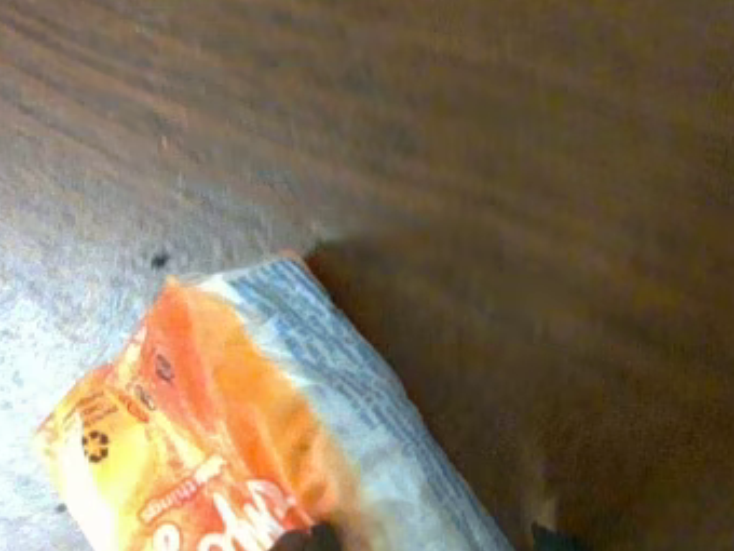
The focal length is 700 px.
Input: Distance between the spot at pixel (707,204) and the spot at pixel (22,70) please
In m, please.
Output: ~0.134 m
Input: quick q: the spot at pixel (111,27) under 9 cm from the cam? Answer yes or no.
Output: No
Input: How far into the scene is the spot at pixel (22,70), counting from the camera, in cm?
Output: The camera is 15.1 cm from the spot at pixel (22,70).
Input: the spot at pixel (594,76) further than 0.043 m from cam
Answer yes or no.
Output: Yes
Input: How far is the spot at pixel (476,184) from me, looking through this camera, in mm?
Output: Approximately 102 mm.
